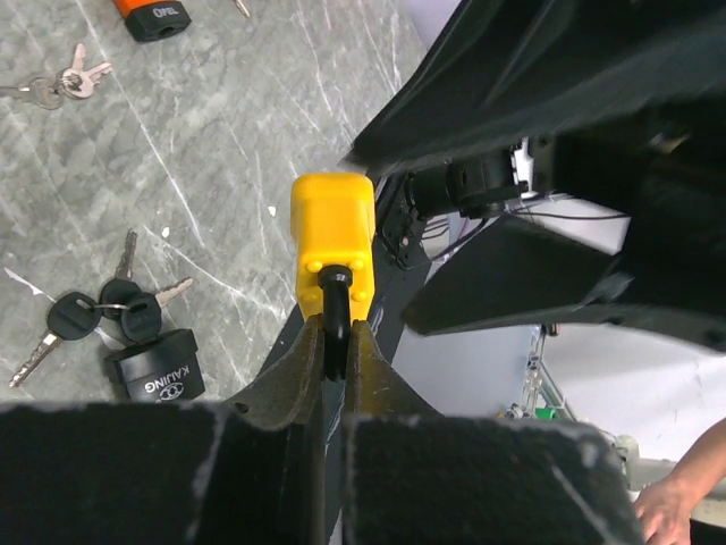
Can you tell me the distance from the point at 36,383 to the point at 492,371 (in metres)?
0.631

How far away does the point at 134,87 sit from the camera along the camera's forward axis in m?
0.323

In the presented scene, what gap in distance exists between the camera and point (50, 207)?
275mm

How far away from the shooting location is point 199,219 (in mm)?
354

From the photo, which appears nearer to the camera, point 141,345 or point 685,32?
point 685,32

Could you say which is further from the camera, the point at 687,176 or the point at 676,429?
the point at 676,429

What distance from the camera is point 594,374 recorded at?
138.5 centimetres

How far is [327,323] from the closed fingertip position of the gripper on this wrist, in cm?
2.4

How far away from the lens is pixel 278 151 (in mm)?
425

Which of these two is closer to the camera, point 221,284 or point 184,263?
point 184,263

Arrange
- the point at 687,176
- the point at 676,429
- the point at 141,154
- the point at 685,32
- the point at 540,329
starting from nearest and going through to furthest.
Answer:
1. the point at 685,32
2. the point at 687,176
3. the point at 141,154
4. the point at 540,329
5. the point at 676,429

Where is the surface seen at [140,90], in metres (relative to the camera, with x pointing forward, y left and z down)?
(0.327, 0.164, -0.137)

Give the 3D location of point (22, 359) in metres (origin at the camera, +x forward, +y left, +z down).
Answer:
(0.257, 0.199, 0.049)

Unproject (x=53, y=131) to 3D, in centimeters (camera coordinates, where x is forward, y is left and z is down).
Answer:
(28.1, 19.7, -9.2)

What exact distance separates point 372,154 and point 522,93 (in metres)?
0.038

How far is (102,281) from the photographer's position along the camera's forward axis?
0.294m

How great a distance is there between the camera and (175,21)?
32.9 centimetres

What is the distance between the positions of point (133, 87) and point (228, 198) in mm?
105

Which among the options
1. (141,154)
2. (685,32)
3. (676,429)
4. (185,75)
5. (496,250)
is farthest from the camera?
(676,429)

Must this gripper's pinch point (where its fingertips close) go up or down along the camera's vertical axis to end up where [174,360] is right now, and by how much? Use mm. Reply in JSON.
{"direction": "down", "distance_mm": 40}

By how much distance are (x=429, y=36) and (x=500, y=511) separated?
0.787m

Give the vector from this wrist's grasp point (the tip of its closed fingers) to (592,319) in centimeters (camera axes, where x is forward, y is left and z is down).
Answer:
(1.8, -9.4, -0.1)

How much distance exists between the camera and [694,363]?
3.992 feet

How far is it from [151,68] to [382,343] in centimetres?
34.8

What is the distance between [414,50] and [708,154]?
586 mm

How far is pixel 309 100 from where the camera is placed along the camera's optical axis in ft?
1.528

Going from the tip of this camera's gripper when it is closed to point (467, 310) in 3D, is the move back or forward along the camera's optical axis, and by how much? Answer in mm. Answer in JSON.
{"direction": "forward", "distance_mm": 20}
